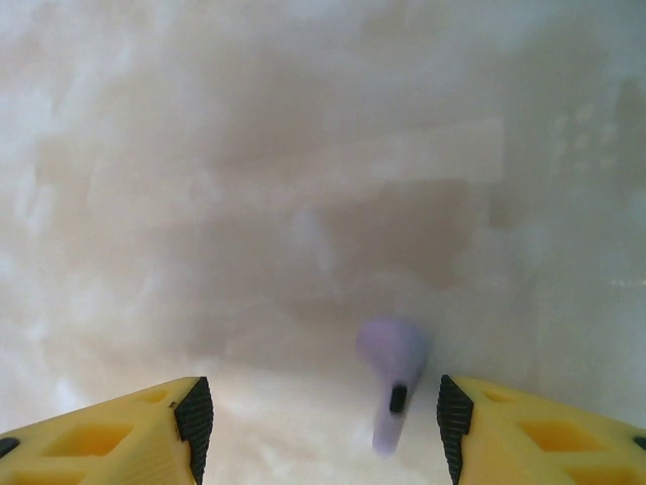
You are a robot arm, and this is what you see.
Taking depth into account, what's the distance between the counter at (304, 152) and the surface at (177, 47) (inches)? 1.8
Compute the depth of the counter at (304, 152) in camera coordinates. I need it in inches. 3.9
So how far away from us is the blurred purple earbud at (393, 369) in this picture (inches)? 3.8
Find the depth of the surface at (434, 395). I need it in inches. 3.7
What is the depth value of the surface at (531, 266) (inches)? 3.5
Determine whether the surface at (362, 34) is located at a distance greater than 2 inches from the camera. Yes.
